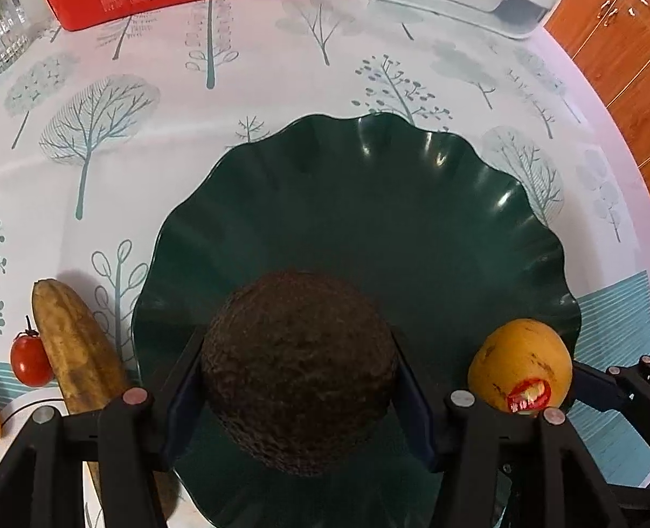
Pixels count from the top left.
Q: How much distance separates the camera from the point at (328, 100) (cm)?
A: about 20.8 centimeters
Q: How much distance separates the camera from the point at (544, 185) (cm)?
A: about 22.2 centimeters
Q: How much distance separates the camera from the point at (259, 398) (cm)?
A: about 7.7 centimeters
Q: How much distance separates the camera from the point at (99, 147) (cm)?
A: about 17.1 centimeters
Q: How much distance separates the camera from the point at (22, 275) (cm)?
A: about 13.9 centimeters
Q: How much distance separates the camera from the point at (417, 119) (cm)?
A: about 21.5 centimeters
